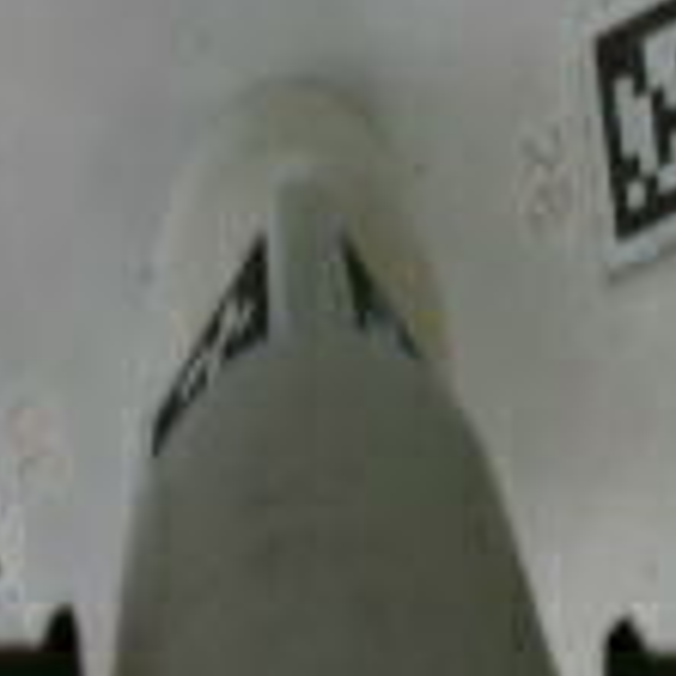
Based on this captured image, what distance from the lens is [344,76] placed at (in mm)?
151

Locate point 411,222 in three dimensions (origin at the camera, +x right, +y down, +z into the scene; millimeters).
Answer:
(12, -11, 156)

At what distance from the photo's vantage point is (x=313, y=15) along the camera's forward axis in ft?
0.489

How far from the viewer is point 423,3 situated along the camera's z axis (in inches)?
5.94

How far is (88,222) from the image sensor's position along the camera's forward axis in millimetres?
151

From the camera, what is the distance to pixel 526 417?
0.543ft

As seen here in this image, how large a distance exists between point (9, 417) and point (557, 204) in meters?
0.092

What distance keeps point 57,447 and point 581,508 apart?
0.089m

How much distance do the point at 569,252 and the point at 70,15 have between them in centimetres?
8.3

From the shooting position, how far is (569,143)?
0.158 meters

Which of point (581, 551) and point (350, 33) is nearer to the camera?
point (350, 33)

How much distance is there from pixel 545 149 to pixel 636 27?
0.018 metres

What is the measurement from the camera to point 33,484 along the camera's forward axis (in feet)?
0.517

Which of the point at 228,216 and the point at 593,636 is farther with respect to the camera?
the point at 593,636

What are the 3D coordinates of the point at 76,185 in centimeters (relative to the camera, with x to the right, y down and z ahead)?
(-4.1, -1.3, 14.9)

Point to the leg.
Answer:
(350,538)

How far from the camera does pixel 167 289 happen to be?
14.8cm
